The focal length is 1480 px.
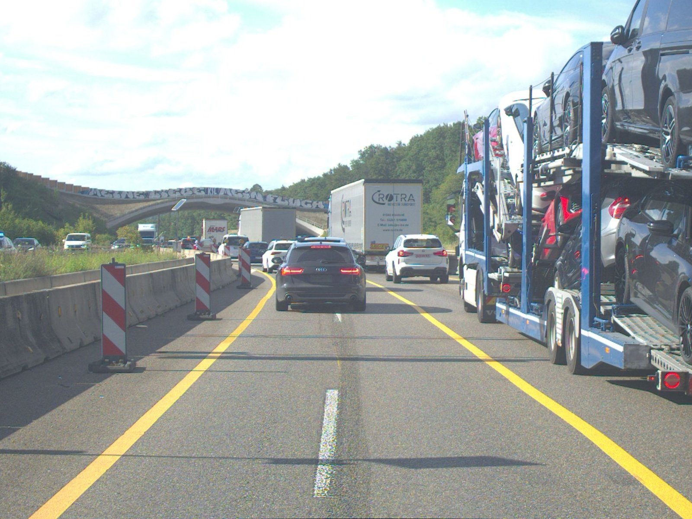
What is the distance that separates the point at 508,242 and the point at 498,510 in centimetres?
1690

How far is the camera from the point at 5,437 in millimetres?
11202

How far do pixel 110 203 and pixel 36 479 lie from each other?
772cm

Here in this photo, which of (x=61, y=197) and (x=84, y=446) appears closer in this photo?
(x=84, y=446)

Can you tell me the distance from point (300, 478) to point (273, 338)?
1272 centimetres

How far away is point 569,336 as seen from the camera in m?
17.6

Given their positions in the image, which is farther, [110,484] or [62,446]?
[62,446]

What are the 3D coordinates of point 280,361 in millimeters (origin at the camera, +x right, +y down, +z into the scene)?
(-796, 1239, 18075)

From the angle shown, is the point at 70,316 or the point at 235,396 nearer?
the point at 235,396

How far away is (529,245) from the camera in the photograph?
79.5ft

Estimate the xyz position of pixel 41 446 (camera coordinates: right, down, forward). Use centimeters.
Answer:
(-219, 134, 1068)

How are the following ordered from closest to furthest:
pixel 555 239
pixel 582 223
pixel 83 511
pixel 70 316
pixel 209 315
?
pixel 83 511 → pixel 70 316 → pixel 582 223 → pixel 555 239 → pixel 209 315

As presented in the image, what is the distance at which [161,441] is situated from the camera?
1100cm

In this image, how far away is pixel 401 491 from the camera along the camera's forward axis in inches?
347

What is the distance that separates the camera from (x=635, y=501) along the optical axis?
8577 millimetres

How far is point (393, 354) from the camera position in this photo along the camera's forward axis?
19184mm

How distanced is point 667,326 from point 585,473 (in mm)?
5121

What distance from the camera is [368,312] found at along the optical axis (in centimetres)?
2982

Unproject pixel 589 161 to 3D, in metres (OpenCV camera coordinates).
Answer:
(2.73, -1.09, 16.56)

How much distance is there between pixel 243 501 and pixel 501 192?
1678cm

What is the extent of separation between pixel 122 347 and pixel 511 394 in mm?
4737

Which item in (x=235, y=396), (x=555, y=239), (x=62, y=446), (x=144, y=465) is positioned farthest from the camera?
(x=555, y=239)

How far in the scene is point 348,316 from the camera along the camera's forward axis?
28.3 meters
